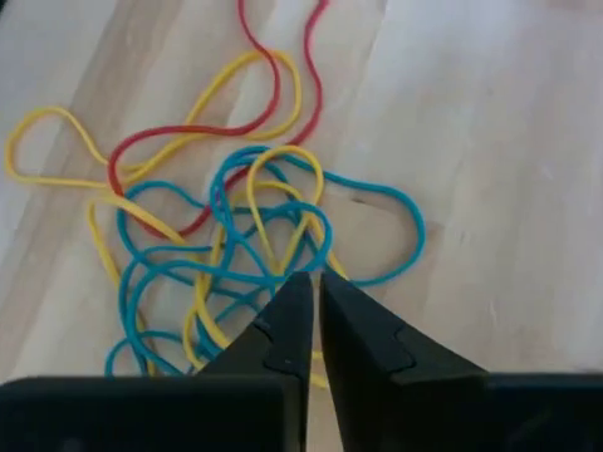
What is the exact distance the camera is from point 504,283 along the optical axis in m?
0.13

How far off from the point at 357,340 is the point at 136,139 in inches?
5.20

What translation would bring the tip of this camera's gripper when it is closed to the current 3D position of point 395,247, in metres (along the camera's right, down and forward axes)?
(0.026, -0.010, 0.030)

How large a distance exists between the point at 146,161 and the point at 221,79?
0.148 ft

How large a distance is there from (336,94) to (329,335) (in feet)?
0.33

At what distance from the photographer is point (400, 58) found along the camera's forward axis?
6.22 inches

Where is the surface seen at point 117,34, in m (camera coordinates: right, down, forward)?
(-0.084, -0.087, 0.181)

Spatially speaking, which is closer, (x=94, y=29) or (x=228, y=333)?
(x=228, y=333)

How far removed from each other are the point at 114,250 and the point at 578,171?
165 mm

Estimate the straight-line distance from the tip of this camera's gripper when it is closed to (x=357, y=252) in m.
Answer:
0.04

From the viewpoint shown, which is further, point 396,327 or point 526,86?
point 526,86

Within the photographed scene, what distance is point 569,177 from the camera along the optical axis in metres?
0.14

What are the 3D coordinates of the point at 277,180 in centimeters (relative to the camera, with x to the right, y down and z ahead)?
(-0.9, -1.7, 15.1)

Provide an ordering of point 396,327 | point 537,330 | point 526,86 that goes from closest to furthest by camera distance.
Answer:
point 396,327
point 537,330
point 526,86

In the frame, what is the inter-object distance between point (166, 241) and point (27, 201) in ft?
0.22

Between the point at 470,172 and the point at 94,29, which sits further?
the point at 94,29

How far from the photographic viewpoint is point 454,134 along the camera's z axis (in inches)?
5.78

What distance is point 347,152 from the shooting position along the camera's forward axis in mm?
151

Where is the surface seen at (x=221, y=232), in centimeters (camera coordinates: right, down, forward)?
(-2.9, 0.2, 14.8)

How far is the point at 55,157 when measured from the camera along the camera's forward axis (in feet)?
0.55

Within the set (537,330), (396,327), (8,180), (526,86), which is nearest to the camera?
(396,327)

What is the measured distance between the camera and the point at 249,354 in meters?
0.06

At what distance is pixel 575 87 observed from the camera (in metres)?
0.14

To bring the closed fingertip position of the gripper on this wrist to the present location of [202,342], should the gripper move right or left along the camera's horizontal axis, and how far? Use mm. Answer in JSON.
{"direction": "left", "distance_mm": 39}

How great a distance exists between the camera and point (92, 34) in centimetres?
18.3

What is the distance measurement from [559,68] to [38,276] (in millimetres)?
209

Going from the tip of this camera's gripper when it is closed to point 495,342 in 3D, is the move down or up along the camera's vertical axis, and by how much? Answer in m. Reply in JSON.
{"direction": "down", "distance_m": 0.018}
